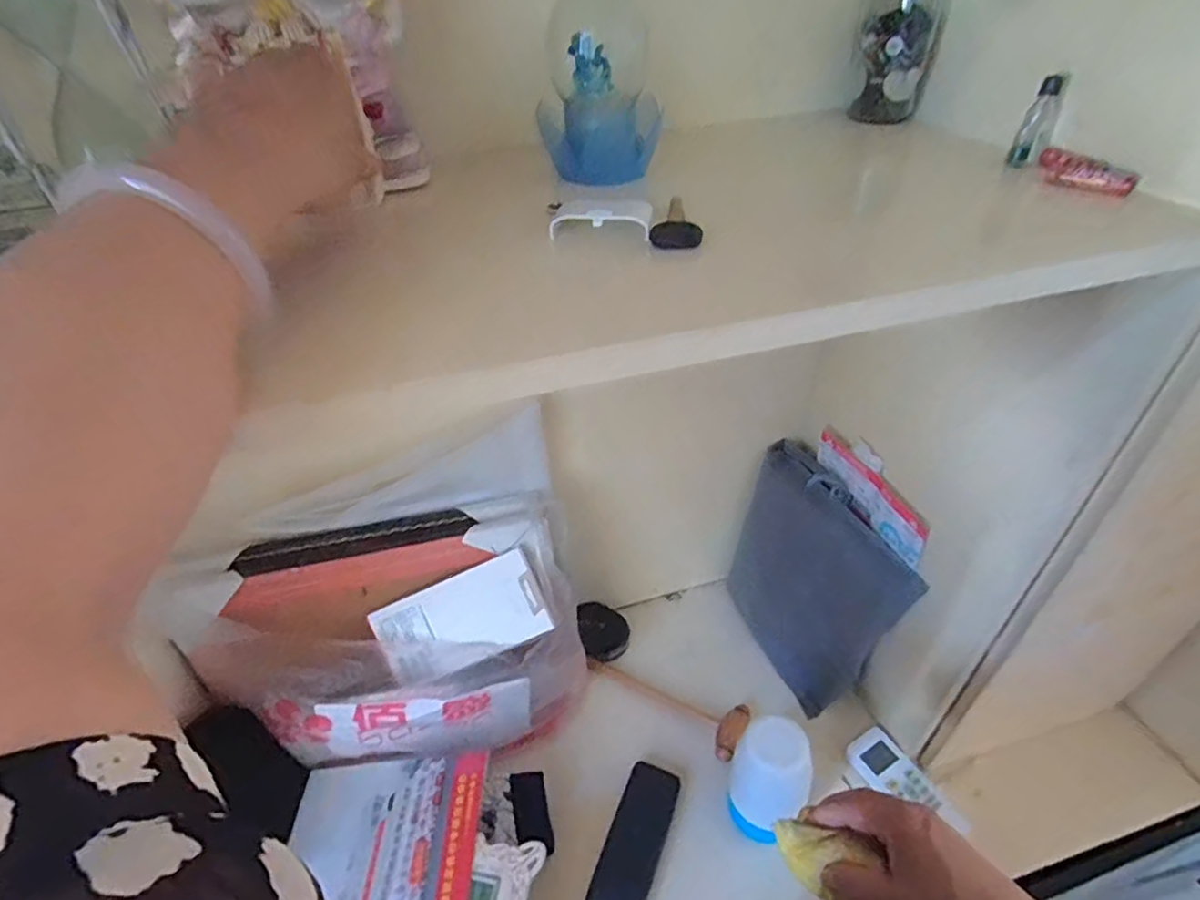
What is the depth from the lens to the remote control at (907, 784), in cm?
68.7
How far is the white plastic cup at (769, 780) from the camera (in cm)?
62.5
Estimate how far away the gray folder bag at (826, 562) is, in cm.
76.3
